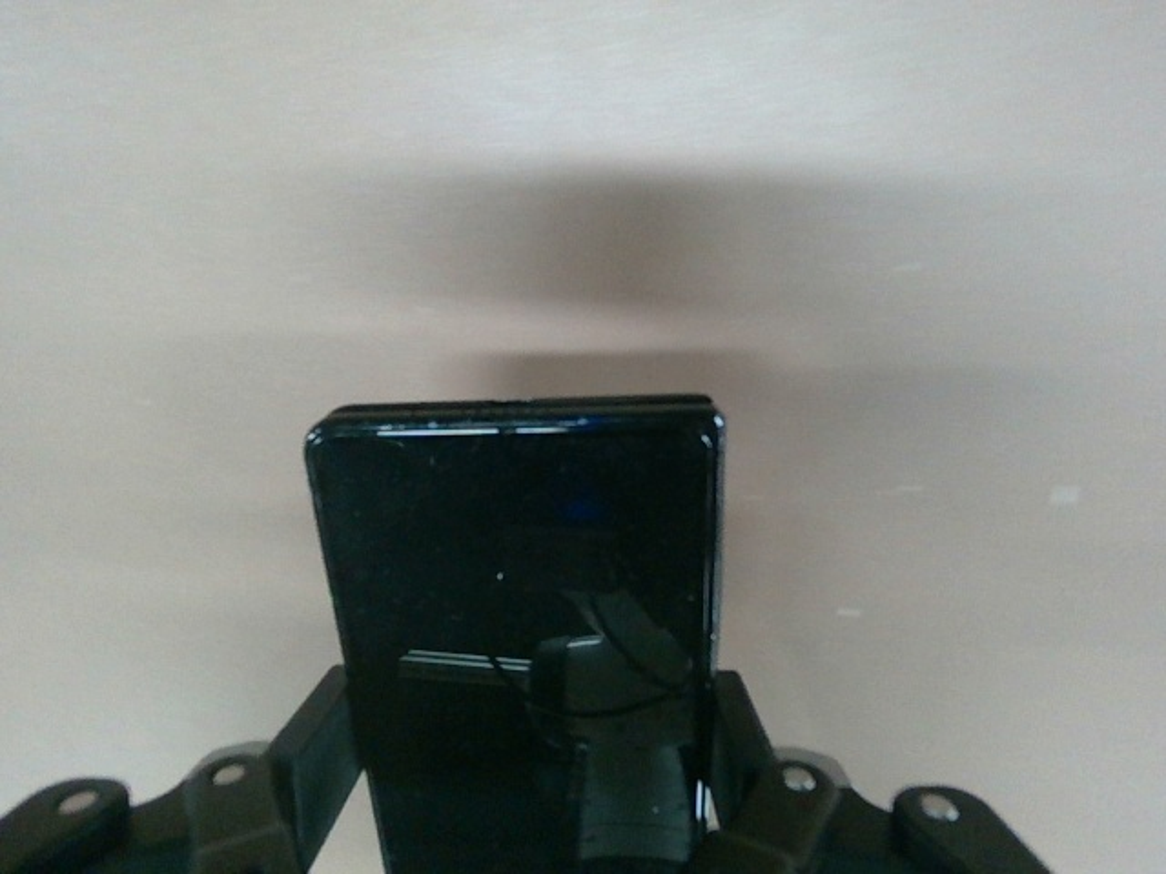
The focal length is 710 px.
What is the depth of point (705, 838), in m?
0.09
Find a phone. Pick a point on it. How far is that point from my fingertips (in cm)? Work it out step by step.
Where the fingertips would meet: pixel (541, 696), depth ~ 16.4 cm
Phone: pixel (523, 547), depth ~ 12.4 cm
Ahead = object depth - fingertip depth = 12.4 - 16.4 = -4.0 cm
Right of the fingertips ~ 0.0 cm
Down from the fingertips ~ -4.1 cm
Total distance = sqrt(ahead**2 + right**2 + down**2) = sqrt((-4.0)**2 + 0.0**2 + (-4.1)**2) = 5.7 cm
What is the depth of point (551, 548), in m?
0.12
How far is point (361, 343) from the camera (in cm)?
19.8
